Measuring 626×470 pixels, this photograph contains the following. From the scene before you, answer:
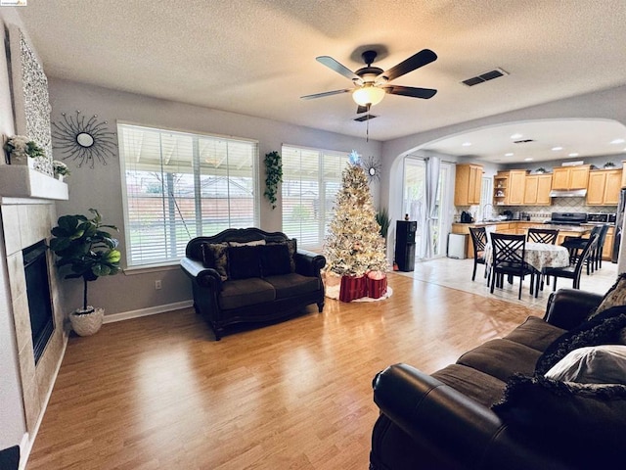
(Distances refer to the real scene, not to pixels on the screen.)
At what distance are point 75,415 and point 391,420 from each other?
206 cm

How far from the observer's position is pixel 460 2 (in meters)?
1.82

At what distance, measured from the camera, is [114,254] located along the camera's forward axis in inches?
116

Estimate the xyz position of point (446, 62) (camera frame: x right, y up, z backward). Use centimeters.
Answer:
(118, 152, -258)

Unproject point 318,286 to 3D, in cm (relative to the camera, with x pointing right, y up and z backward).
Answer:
(7, -64, -363)

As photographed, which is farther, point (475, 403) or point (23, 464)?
point (23, 464)

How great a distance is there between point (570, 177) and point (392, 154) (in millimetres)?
5220

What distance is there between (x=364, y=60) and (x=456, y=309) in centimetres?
315

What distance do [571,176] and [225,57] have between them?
8.73m

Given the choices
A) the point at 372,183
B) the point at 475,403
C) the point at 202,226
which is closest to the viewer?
the point at 475,403

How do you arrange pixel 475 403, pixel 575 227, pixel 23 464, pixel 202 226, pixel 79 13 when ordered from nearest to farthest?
pixel 475 403
pixel 23 464
pixel 79 13
pixel 202 226
pixel 575 227

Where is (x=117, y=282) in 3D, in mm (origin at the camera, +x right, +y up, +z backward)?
(-2301, -559, -3443)

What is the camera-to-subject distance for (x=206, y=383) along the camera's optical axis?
2.26 m

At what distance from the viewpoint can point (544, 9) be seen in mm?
1877

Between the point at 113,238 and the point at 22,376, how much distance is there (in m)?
2.02

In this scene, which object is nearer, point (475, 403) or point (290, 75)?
point (475, 403)

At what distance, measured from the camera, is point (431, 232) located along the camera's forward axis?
7098mm

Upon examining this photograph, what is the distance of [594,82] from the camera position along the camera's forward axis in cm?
296

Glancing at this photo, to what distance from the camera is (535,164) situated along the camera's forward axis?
834cm

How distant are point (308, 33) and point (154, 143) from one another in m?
2.42

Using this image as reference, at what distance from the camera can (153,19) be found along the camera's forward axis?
79.9 inches

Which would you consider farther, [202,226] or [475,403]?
[202,226]

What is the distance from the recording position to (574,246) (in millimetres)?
5145
